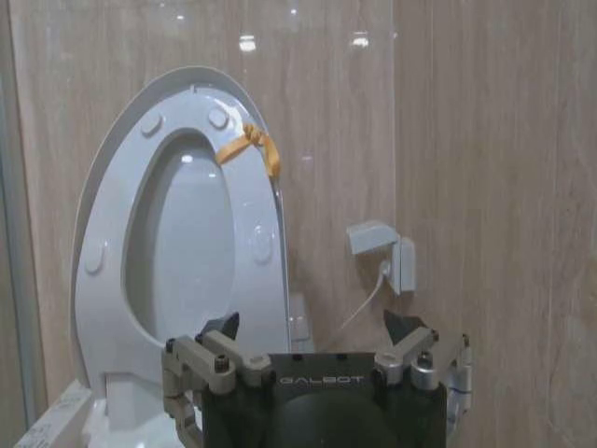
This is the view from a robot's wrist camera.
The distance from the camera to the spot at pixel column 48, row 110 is 80.7 centimetres.
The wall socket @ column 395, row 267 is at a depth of 67.6 centimetres.
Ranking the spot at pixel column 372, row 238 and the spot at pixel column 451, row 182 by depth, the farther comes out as the spot at pixel column 372, row 238.
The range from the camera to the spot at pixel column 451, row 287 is 50.3 centimetres.
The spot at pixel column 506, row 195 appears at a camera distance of 36.3 centimetres.
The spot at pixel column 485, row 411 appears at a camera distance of 41.2 centimetres.
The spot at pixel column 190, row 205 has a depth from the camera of 56.0 centimetres.
